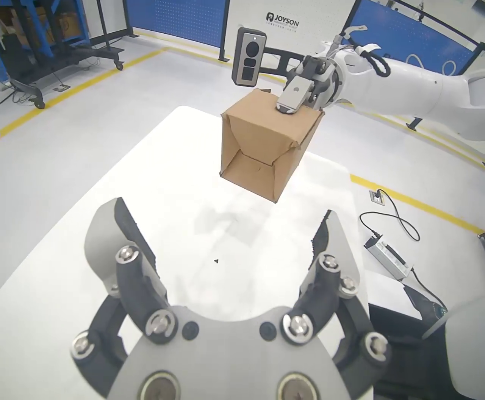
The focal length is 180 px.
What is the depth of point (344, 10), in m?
1.82
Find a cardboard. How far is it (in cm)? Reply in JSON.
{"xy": [265, 143], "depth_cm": 17.2}
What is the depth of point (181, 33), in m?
2.53
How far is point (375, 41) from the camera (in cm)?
193.3
